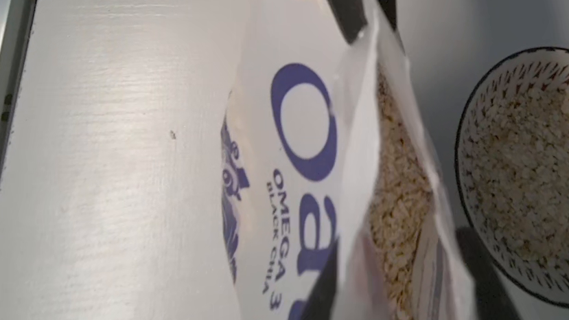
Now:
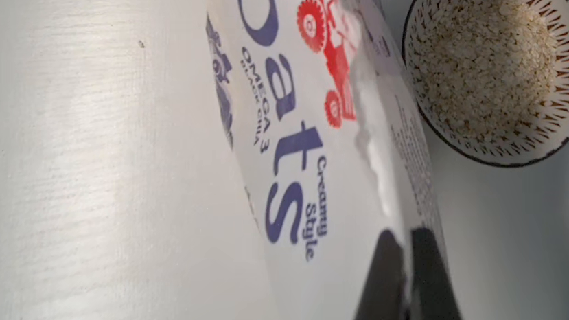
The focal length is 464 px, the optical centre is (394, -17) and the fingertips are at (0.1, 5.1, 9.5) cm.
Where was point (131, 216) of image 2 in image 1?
out of view
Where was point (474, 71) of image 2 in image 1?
[535, 183]
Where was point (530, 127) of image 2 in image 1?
out of view
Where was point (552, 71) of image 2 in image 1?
out of view
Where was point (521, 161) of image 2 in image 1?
out of view
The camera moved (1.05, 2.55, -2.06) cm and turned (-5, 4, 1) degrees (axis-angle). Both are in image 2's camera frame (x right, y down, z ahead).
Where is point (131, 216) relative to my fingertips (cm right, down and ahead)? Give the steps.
Match in image 1: out of view, so can't triangulate
Depth ≈ 25.4 cm
Right of the camera ≈ -14.5 cm
Down from the camera ≈ 11.9 cm
Offset = (right, down, depth) - fingertips = (-14.5, 11.9, 25.4) - (0.1, 5.1, 9.5) = (-14.6, 6.8, 15.9) cm
Is that point where the fingertips would close? no
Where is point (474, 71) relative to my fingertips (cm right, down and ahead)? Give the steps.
Match in image 1: (535, 183)
Lens distortion: small, but non-square pixels can throw off triangulation
Depth ≈ 29.0 cm
Right of the camera ≈ 5.0 cm
Down from the camera ≈ 5.1 cm
Offset = (right, down, depth) - fingertips = (5.0, 5.1, 29.0) - (0.1, 5.1, 9.5) = (4.9, 0.0, 19.5) cm
Is that point where the fingertips would close? no
